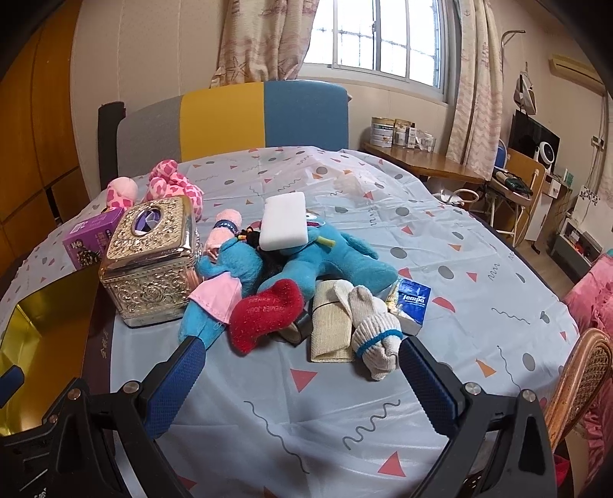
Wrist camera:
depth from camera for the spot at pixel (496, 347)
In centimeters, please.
22.2

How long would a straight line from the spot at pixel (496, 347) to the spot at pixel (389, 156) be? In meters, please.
0.952

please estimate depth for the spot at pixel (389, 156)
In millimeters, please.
936

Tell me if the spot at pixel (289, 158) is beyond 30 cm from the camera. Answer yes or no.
Yes.

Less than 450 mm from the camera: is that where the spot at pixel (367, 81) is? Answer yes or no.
No.

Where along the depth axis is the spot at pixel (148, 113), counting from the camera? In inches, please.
29.6

